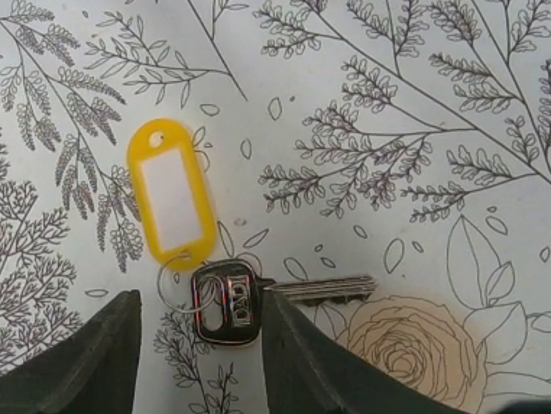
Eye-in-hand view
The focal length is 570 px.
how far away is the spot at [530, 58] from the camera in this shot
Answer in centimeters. 17.3 centimeters.
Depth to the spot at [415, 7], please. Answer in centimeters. 18.0 centimeters.
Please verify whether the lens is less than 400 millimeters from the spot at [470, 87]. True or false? True.
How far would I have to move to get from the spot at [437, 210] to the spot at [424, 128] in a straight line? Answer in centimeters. 2.5 centimeters.
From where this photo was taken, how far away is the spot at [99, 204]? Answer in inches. 7.0 inches.
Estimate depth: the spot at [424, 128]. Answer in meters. 0.172 meters.
